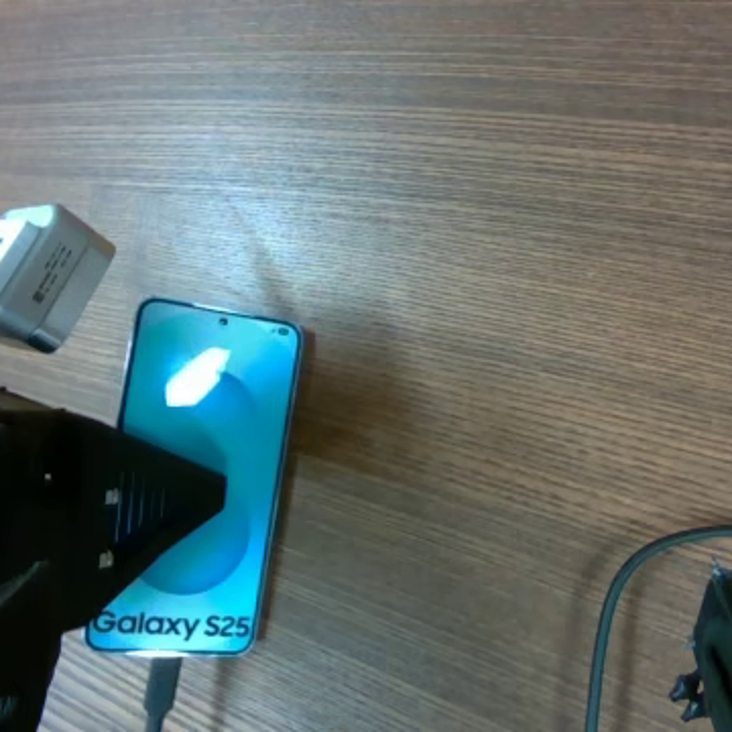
The range from the camera to the phone at <208, 403> is 266 mm.
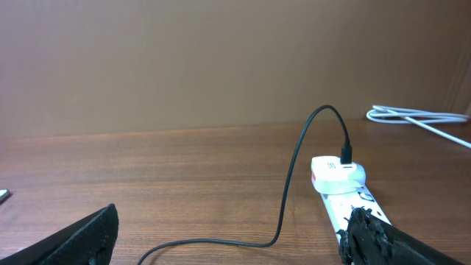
The range from the camera to the white adapter at <339, 179> is 325 mm.
